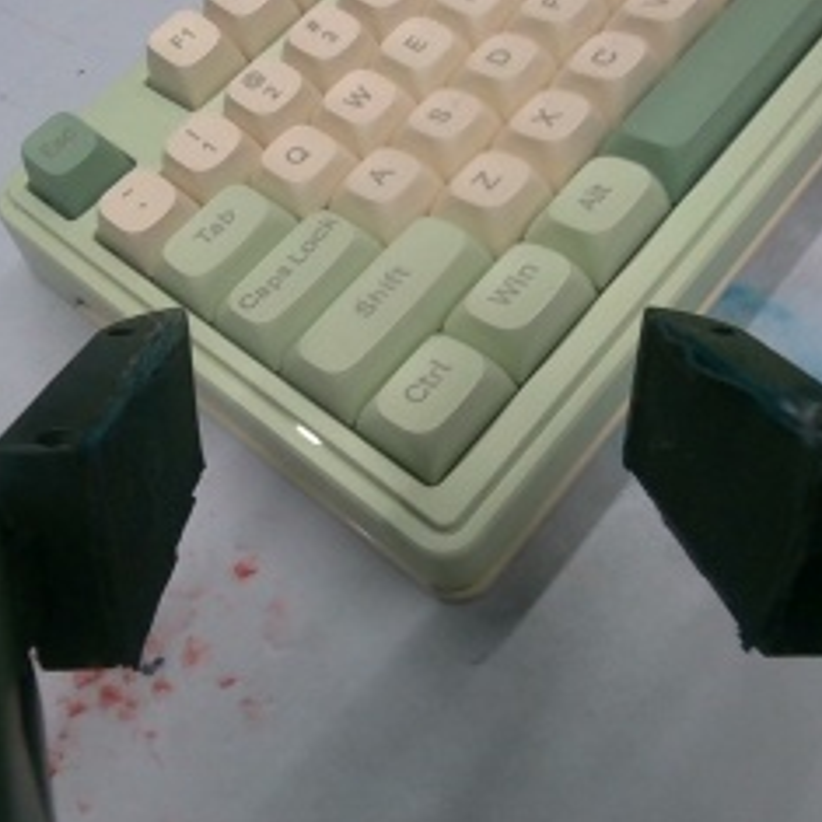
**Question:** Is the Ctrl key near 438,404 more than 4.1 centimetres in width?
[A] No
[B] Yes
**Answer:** [A]

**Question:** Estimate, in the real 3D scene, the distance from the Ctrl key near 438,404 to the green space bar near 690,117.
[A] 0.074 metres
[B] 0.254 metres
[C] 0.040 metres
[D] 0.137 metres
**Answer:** [A]

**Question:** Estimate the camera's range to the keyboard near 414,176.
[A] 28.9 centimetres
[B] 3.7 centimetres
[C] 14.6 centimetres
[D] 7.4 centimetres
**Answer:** [C]

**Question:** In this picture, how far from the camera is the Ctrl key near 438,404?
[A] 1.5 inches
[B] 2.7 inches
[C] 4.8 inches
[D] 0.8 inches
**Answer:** [C]

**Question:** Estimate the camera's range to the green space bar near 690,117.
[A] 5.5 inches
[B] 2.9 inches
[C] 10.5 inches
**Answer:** [A]

